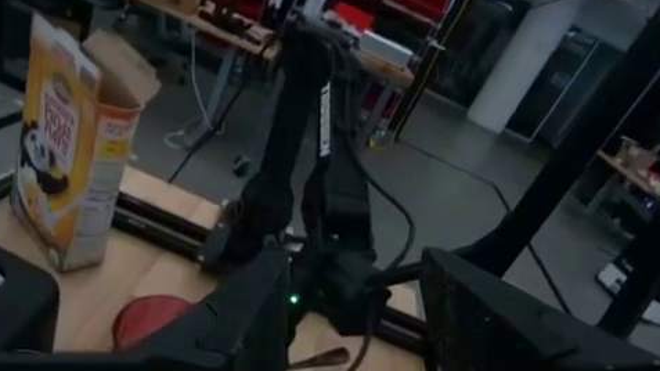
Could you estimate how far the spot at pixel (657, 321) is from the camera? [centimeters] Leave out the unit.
356.8

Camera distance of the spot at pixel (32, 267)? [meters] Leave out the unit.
0.386

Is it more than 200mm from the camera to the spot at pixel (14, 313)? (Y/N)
Y.

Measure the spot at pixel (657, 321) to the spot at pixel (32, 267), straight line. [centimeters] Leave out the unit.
440.1

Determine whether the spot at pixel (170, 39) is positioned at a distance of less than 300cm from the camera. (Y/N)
N.

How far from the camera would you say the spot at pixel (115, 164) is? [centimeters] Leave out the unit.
53.0

